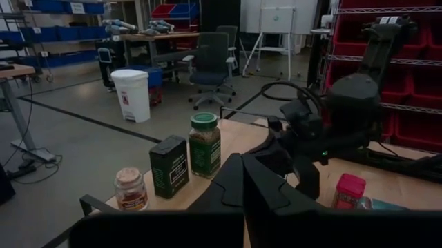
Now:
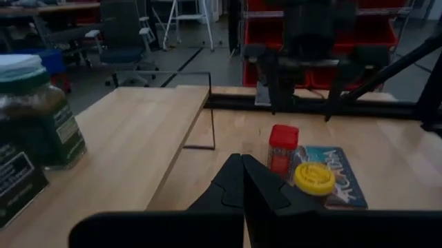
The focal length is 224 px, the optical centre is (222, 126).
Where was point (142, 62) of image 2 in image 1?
[223, 85]
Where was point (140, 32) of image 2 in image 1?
[227, 61]
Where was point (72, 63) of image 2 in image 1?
[166, 78]
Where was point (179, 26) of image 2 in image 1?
[260, 55]
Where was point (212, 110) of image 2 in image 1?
hidden
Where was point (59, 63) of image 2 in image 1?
[158, 78]
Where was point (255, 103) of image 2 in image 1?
hidden
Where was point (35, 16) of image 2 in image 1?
[151, 41]
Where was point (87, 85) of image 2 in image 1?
[174, 99]
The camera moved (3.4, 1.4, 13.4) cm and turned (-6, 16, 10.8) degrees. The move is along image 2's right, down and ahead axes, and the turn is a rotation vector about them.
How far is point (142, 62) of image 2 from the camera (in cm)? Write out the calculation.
In image 1: (223, 85)
Lens distortion: small
Without the rotation = (223, 85) rotated by (6, -16, -10.8) degrees = (148, 65)
Disparity in x = 148 - 142 = 6 px, too small to triangulate
Depth by eye ≈ 342.7 cm
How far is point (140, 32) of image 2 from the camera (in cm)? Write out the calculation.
In image 1: (227, 61)
Lens distortion: small
Without the rotation = (227, 61) rotated by (6, -16, -10.8) degrees = (147, 38)
Disparity in x = 147 - 140 = 7 px, too small to triangulate
Depth by eye ≈ 284.8 cm
